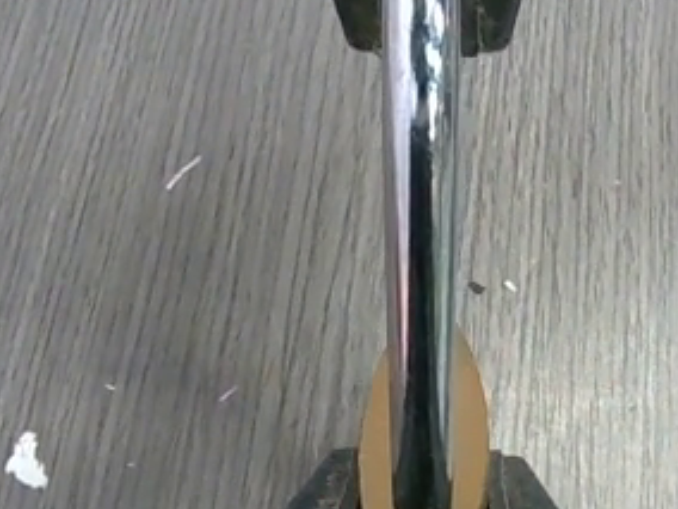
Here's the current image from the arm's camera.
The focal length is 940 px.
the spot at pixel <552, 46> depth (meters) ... 0.213
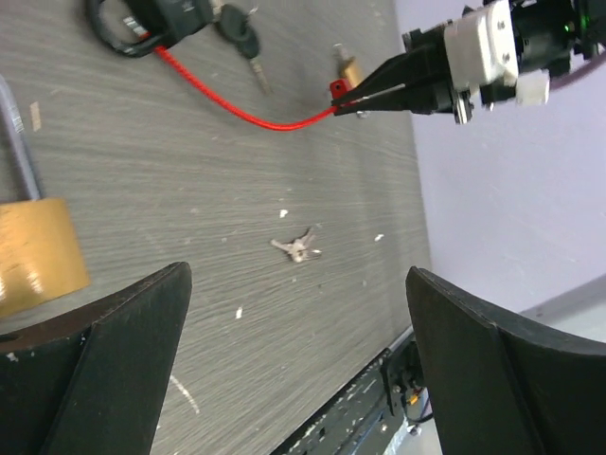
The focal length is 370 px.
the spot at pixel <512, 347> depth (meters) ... 0.074
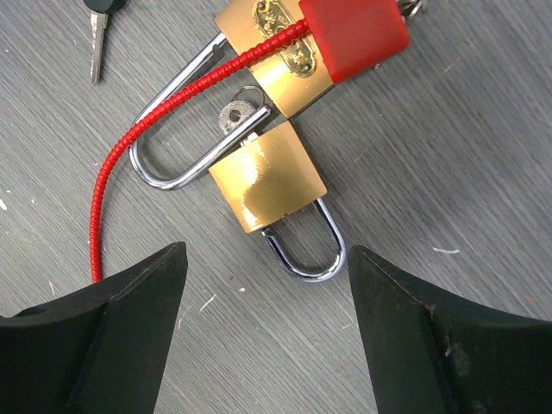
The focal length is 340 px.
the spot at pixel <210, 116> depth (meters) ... 0.176
